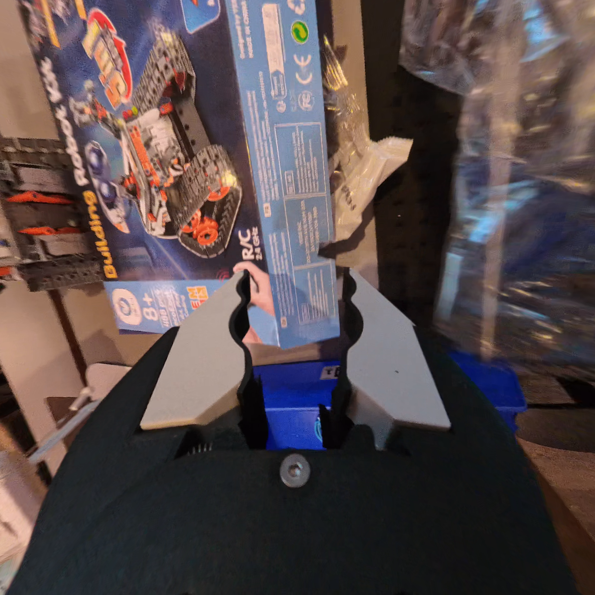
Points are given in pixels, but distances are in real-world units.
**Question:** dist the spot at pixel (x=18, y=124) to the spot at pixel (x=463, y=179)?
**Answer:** 50.4 cm

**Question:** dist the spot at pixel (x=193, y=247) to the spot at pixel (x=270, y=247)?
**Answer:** 7.3 cm

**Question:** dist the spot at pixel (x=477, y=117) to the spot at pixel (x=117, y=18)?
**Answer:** 26.3 cm

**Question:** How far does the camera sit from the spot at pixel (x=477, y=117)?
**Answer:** 17.6 cm

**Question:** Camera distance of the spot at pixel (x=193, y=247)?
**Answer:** 21.0 cm

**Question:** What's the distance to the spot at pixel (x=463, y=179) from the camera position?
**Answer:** 19.6 cm

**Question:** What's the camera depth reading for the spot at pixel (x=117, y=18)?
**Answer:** 17.6 cm

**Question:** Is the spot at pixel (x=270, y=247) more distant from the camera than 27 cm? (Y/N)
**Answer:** N

